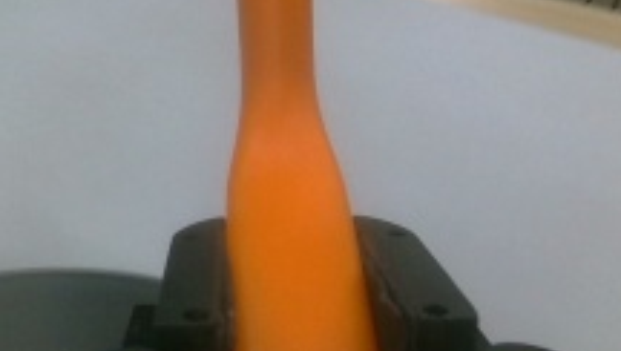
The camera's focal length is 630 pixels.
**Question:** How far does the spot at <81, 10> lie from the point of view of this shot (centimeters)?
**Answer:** Maybe 39.4 cm.

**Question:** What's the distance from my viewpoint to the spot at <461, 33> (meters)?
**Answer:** Close to 0.377 m.

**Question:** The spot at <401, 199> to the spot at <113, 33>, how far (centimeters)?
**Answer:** Roughly 21.1 cm.

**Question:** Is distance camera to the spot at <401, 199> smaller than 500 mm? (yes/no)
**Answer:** Yes.

